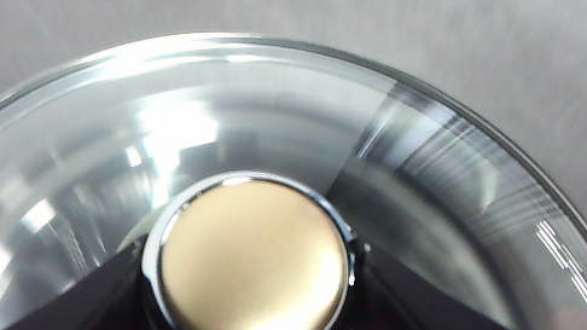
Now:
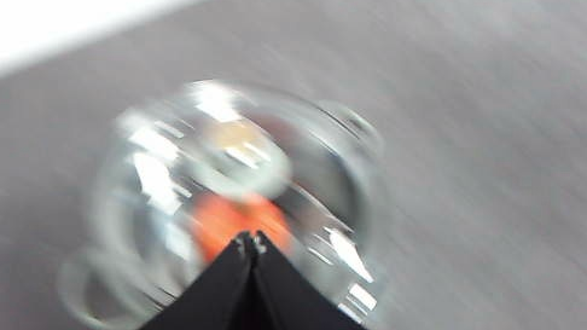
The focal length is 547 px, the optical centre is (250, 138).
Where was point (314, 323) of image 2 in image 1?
on the gripper
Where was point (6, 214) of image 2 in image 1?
out of view
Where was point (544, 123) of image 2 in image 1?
out of view
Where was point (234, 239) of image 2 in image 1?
on the gripper
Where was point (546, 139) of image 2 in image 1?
out of view
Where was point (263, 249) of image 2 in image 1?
on the gripper
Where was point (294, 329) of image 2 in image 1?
on the gripper
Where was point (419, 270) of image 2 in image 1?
out of view
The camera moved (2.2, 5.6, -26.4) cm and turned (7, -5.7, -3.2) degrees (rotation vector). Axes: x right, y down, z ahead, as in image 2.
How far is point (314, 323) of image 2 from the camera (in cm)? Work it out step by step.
Same point in image 1: it moves with the camera, so can't triangulate
Depth by eye: about 8.6 cm
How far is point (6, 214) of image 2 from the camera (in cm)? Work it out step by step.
Same point in image 1: out of view, so can't triangulate
Depth by eye: about 61.4 cm
